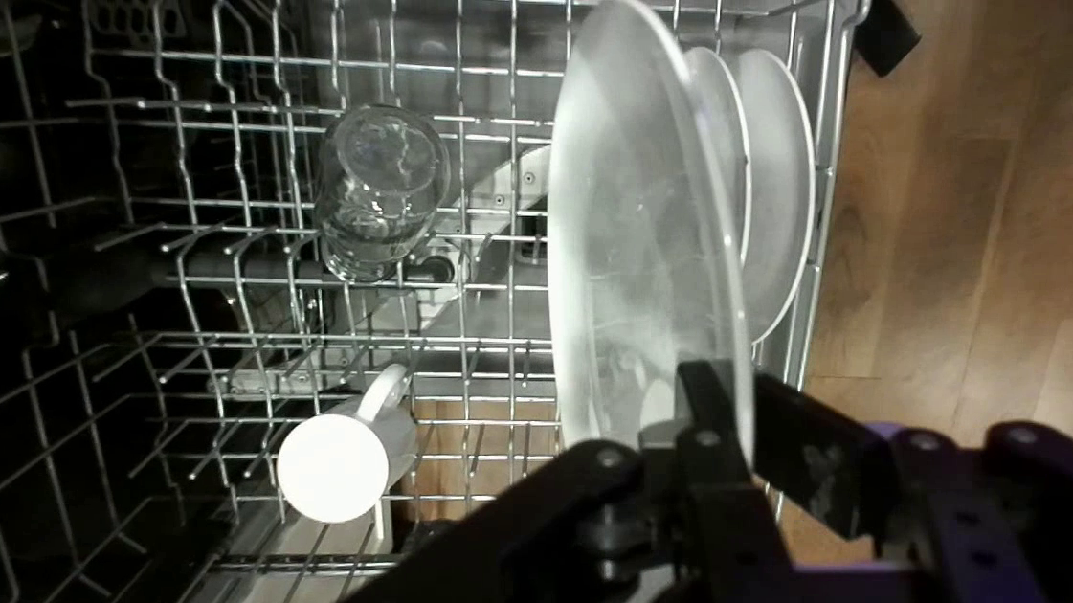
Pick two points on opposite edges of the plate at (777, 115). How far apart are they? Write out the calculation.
Actual size ~ 15.9 cm
Opposite edges: (772, 55), (782, 316)
Size in the image = sqrt((782 - 772)**2 + (316 - 55)**2) = 261 px
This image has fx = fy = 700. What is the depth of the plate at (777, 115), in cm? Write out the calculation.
Distance from the camera = focal length * actual size / size in the image = 700 * 15.9 / 261 = 42.6 cm
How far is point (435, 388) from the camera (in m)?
0.626
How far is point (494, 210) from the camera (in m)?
0.587
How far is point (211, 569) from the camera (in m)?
0.602
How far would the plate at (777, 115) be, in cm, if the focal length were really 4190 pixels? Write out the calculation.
Distance from the camera = focal length * actual size / size in the image = 4190 * 15.9 / 261 = 255.3 cm
